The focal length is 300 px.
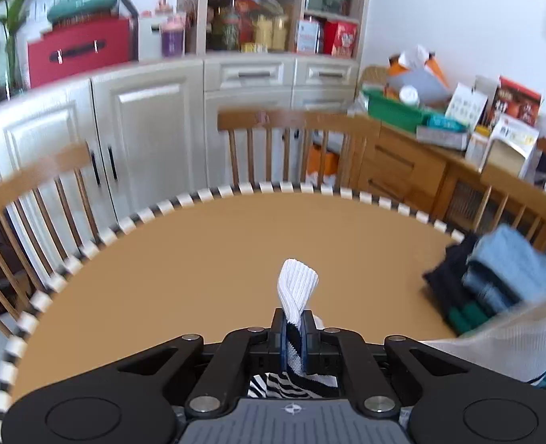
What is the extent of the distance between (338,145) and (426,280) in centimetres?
92.6

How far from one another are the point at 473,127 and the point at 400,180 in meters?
0.328

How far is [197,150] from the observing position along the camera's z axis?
1177 mm

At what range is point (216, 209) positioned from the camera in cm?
57.1

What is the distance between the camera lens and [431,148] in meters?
0.830

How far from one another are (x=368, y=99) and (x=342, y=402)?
45.10 inches

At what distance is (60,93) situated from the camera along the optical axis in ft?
2.460

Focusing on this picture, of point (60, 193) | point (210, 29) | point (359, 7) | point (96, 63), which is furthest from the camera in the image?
point (359, 7)

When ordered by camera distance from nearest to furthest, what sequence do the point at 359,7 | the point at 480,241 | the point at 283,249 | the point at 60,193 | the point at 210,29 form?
the point at 480,241
the point at 283,249
the point at 60,193
the point at 210,29
the point at 359,7

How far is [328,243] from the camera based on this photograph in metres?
0.504

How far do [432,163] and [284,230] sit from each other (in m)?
0.620

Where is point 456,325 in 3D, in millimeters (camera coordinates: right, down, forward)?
(253, 141, 341)

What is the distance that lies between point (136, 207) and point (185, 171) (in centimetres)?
24.9

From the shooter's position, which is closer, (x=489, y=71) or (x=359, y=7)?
(x=489, y=71)

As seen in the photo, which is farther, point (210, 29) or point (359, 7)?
point (359, 7)

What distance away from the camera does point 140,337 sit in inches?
12.99

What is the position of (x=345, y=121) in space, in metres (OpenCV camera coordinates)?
(0.196, -0.284, 0.788)

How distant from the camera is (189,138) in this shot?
3.711ft

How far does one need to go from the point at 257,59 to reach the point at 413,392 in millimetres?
1258

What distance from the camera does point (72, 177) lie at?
0.920 m

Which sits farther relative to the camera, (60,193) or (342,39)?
(342,39)

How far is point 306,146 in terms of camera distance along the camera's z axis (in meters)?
1.340

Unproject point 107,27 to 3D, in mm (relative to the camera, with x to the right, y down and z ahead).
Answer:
(-575, -674, 745)
